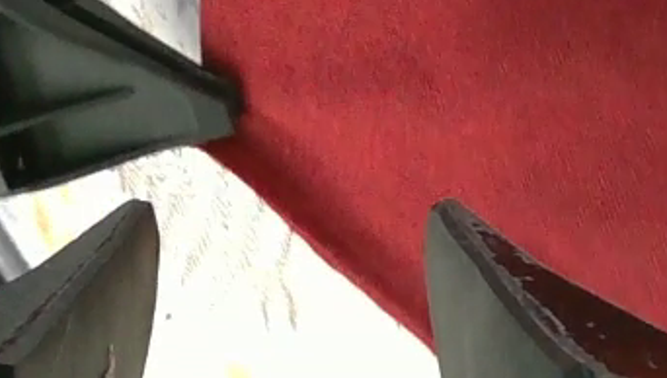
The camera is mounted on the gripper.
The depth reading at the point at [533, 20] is 186 mm.
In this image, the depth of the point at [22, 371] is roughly 78 mm.
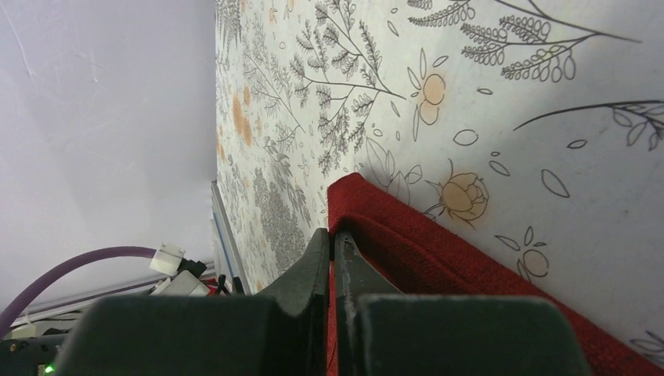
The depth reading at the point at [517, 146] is 93 mm.
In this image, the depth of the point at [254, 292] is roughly 461 mm.
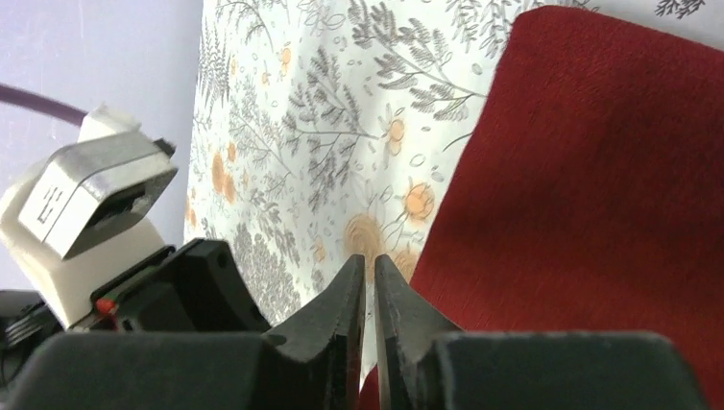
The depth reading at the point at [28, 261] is 160 mm.
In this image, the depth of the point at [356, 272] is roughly 121 mm.
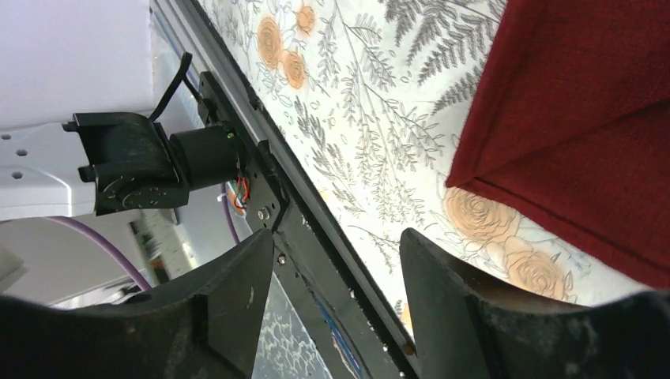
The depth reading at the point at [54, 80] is 520 mm.
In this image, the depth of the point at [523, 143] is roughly 143 mm.
